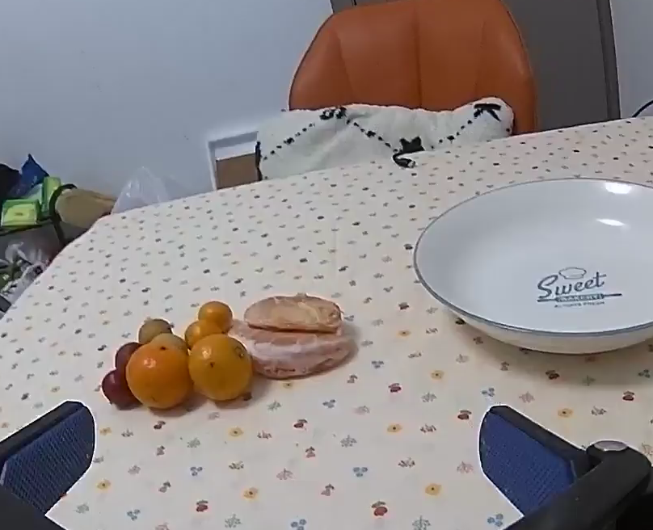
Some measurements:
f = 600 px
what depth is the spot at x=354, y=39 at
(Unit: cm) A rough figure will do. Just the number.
113
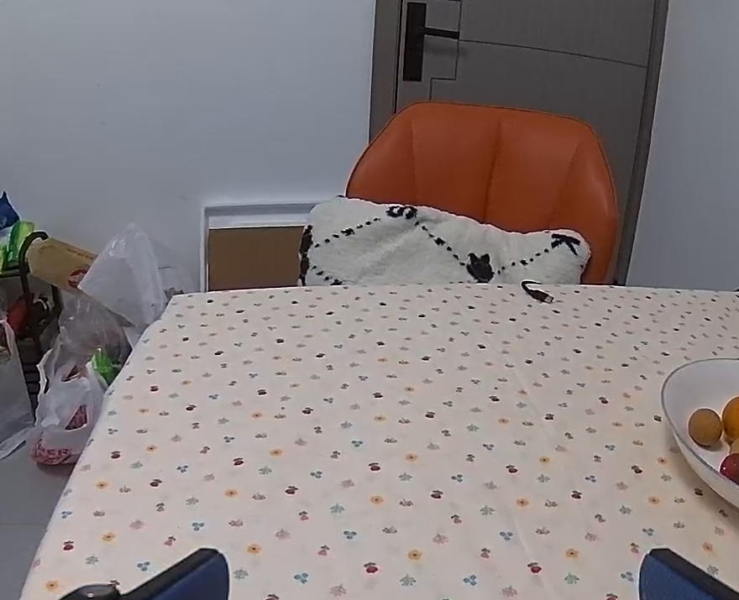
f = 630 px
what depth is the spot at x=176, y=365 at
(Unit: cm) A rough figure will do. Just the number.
51
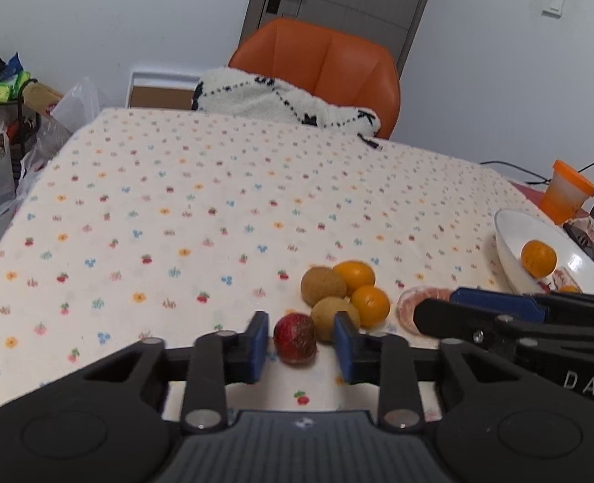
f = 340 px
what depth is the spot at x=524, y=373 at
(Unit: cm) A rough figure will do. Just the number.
7
